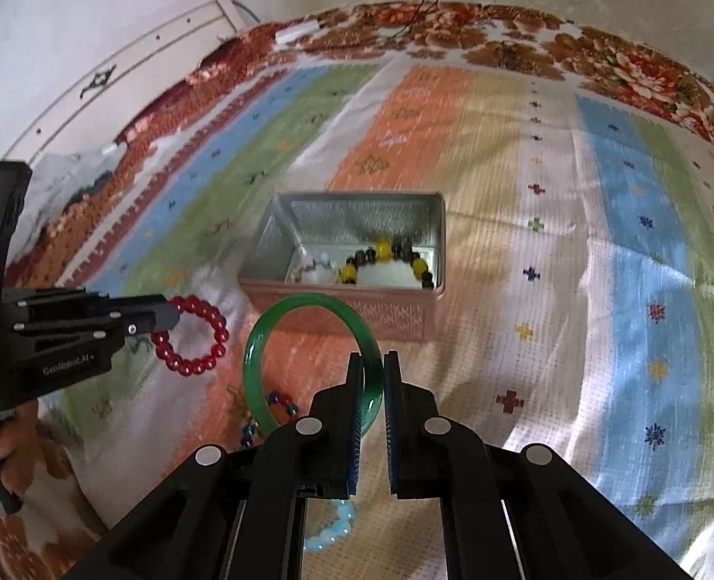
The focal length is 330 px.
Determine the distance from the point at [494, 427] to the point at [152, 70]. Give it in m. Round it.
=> Approximately 1.21 m
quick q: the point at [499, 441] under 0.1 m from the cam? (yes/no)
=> No
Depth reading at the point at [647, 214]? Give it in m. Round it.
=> Approximately 0.25 m
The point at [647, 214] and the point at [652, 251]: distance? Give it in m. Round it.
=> Approximately 0.06 m
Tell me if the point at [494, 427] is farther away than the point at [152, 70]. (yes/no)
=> No
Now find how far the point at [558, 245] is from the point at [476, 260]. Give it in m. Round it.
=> Approximately 0.08 m
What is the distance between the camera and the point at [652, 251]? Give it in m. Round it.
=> Approximately 0.23 m
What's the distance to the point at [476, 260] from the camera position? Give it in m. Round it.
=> Approximately 0.27 m
